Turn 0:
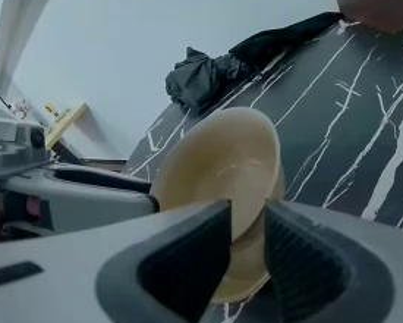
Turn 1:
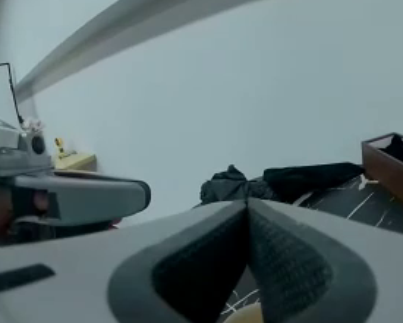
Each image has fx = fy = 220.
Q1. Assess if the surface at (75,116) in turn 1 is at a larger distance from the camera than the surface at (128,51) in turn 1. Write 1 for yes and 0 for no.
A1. 1

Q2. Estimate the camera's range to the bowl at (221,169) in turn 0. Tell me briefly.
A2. Roughly 0.186 m.

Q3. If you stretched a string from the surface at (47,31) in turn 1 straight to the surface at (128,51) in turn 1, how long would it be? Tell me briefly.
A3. Roughly 0.778 m.

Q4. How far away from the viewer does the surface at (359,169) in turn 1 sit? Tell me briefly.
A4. Estimated at 0.572 m.

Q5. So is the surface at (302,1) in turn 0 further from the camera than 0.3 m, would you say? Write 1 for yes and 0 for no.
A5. 1

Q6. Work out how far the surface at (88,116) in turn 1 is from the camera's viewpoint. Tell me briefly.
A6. 1.493 m from the camera.

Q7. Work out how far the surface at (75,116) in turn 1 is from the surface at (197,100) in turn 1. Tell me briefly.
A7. Looks like 1.206 m.

